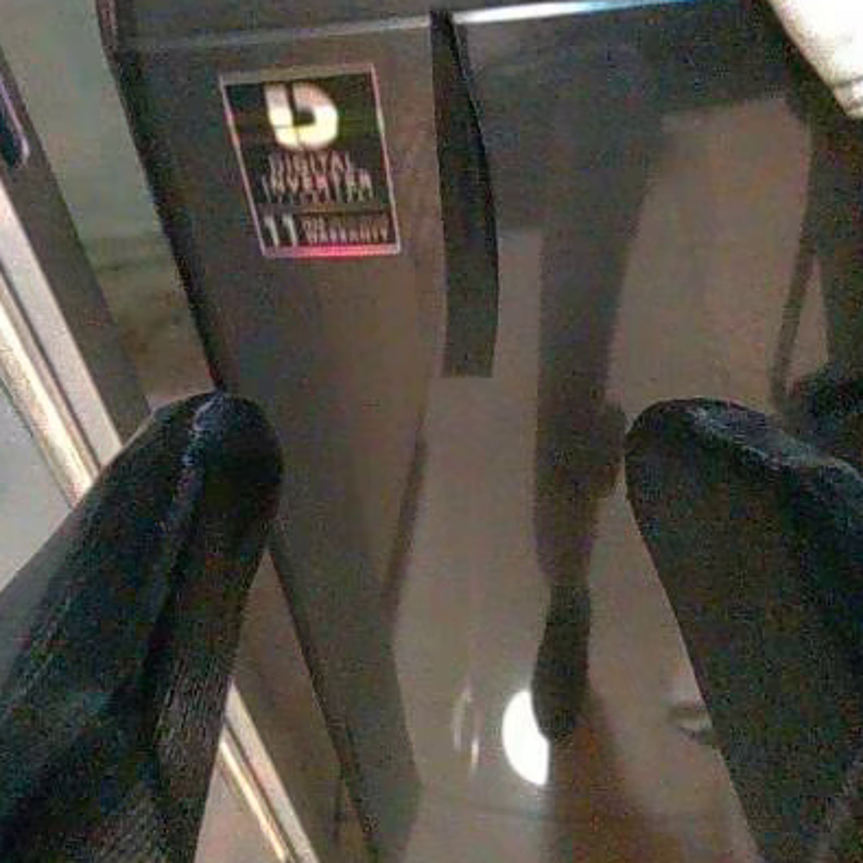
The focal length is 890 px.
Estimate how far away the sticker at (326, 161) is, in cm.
26.4
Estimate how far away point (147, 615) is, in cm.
6.4
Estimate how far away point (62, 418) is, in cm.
28.2
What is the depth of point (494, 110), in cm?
23.8
